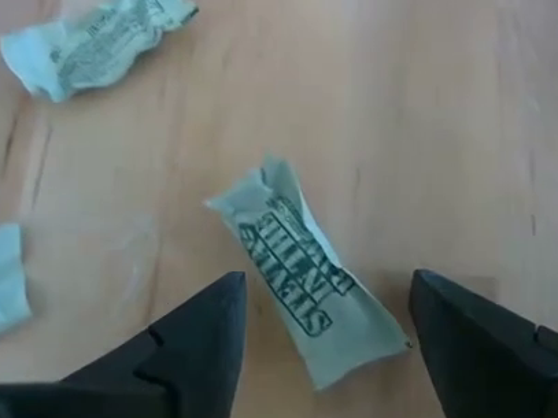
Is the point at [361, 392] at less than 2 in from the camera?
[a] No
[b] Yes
[a] No
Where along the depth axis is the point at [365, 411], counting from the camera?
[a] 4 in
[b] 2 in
[a] 4 in
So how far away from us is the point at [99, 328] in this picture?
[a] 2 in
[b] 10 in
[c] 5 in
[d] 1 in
[c] 5 in
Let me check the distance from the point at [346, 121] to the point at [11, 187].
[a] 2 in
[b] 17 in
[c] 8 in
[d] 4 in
[d] 4 in
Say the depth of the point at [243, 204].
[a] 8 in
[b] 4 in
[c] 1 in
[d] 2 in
[b] 4 in
